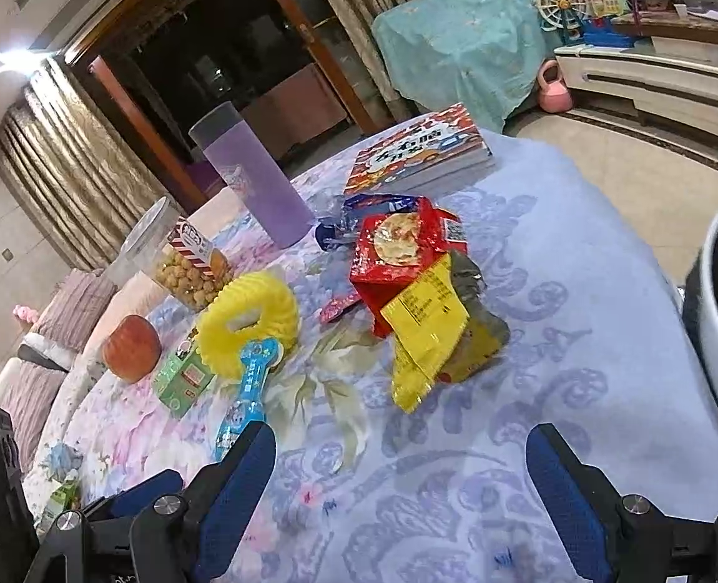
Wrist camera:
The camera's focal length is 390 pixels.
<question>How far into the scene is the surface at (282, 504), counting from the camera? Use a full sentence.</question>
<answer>The surface at (282, 504) is at a depth of 19.2 cm.</answer>
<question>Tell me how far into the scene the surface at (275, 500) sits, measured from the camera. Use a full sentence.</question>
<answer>The camera sees the surface at (275, 500) at a depth of 19.7 cm.</answer>
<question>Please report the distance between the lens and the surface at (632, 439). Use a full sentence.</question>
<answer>Relative to the camera, the surface at (632, 439) sits at a depth of 11.2 cm.</answer>
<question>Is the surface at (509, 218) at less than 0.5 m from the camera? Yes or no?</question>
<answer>Yes</answer>
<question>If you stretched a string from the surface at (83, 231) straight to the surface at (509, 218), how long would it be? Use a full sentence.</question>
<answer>A straight line from the surface at (83, 231) to the surface at (509, 218) would be 310.7 cm long.</answer>
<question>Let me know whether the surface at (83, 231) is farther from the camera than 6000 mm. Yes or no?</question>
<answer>No</answer>
